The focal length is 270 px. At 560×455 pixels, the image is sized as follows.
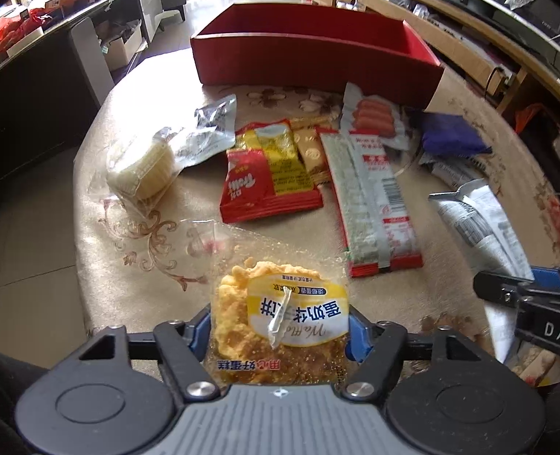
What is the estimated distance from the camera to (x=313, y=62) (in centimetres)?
24.6

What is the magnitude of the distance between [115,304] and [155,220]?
0.236 feet

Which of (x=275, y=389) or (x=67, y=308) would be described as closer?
(x=275, y=389)

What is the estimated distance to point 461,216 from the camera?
0.146m

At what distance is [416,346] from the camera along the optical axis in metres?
0.083

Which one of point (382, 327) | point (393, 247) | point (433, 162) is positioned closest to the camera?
point (382, 327)

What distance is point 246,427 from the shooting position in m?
0.044

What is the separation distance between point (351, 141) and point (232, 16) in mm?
301

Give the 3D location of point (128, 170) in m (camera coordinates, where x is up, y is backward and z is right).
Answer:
(0.042, -0.167, -0.107)

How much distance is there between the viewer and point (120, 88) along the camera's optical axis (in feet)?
0.979

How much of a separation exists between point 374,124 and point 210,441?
0.868 ft

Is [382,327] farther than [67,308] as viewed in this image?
No

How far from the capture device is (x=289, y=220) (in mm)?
197

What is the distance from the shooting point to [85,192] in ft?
0.688

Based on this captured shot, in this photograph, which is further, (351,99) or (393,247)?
(351,99)

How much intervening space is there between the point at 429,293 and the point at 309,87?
24.2 cm

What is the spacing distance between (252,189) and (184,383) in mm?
147

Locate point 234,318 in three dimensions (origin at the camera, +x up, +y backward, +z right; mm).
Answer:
(-39, -110, -20)

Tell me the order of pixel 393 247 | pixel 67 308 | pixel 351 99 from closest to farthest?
pixel 393 247, pixel 351 99, pixel 67 308

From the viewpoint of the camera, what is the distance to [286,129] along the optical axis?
8.69 inches

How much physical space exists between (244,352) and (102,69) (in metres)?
0.609

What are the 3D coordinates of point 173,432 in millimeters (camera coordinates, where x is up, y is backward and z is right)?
(-41, -40, -22)

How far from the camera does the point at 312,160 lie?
214mm
